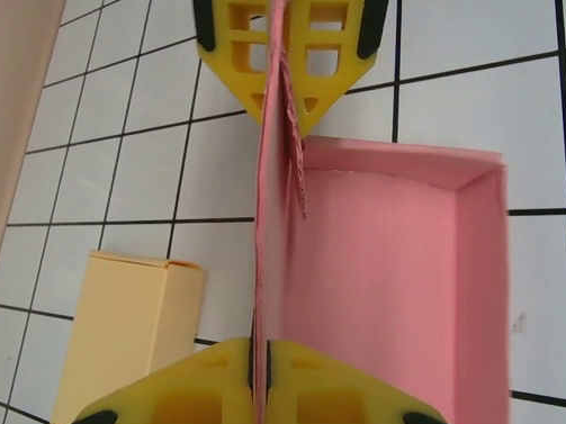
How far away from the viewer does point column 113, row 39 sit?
About 538 millimeters
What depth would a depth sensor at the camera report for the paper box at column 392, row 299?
About 253 millimeters
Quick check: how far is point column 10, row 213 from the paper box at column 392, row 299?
About 517 millimeters
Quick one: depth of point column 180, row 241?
About 394 millimeters
